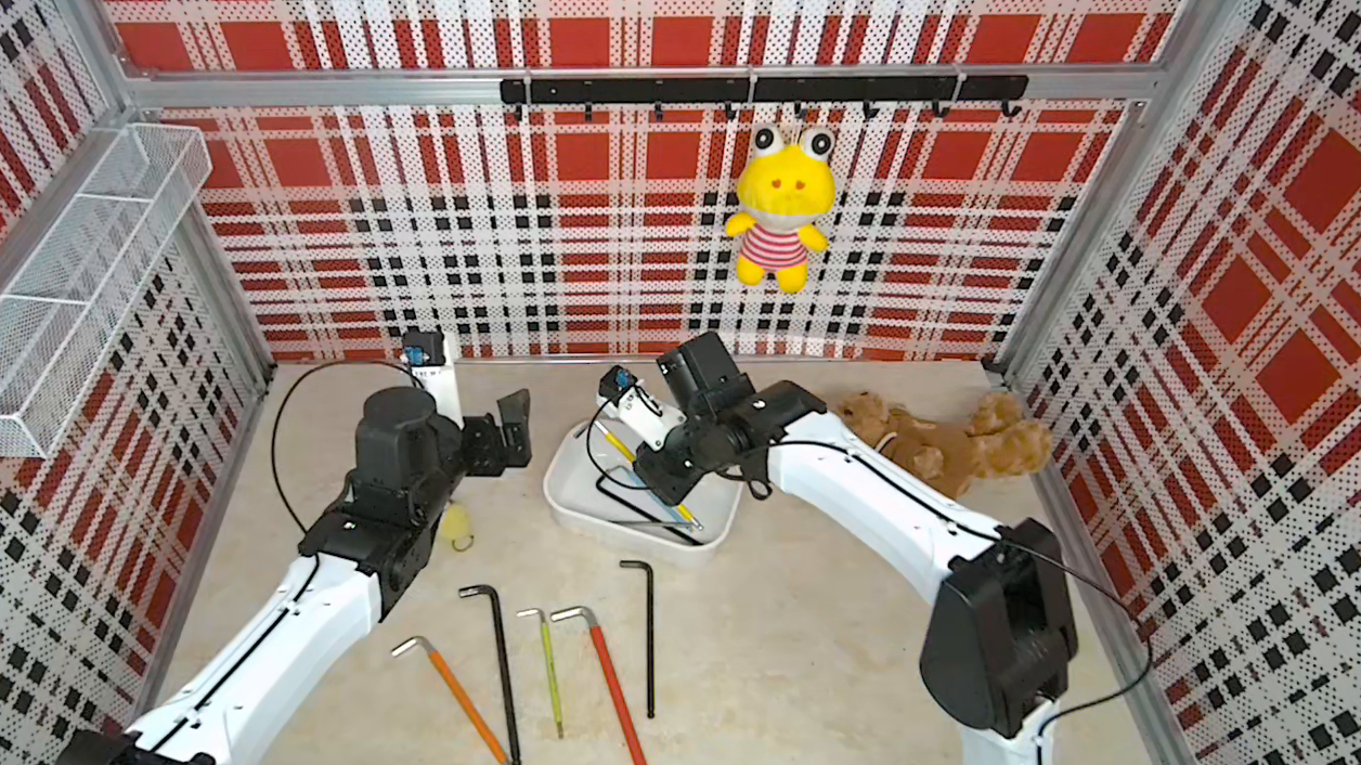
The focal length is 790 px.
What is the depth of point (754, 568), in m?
1.033
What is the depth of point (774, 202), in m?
0.943
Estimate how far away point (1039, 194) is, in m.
1.049
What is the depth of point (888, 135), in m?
0.992
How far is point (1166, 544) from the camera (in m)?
0.948
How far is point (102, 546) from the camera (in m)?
0.904
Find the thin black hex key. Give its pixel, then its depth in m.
(649, 696), 0.904 m
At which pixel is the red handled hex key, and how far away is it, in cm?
(613, 682), 91.0 cm
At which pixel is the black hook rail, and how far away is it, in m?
(934, 90), 0.901 m
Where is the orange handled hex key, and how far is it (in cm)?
(452, 683), 91.7 cm
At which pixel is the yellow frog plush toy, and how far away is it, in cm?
(787, 182), 93.1 cm
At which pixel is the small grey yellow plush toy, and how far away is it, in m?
(458, 527), 1.025 m
